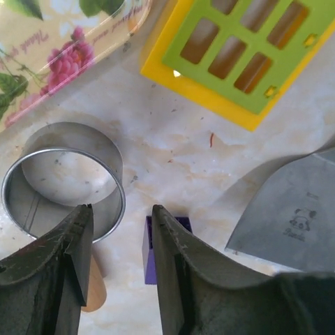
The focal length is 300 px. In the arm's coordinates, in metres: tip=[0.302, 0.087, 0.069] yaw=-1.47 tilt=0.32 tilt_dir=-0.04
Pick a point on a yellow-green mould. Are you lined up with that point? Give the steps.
Yellow-green mould: pixel (244, 52)
Spot straight below the gripper: (118, 172)
Offset right in the picture ≈ 0.053 m
Offset up in the picture ≈ 0.072 m
Picture right, in the arm's axes = (cos(yaw), sin(yaw)) = (cos(-1.47), sin(-1.47)) = (0.101, -0.995)
Picture up, in the arm's axes = (-sin(yaw), cos(yaw)) = (0.995, 0.101)
Move = offset right · picture right + offset up · picture up = 0.053 · (0.101, -0.995) + 0.072 · (0.995, 0.101) = (0.077, -0.045) m
New position = tip + move = (0.302, 0.087) + (0.077, -0.045) = (0.379, 0.042) m
Distance to move = √(0.077² + (-0.045)²) = 0.089 m
Lined up (within 0.02 m)? 0.089 ≥ 0.02, so no
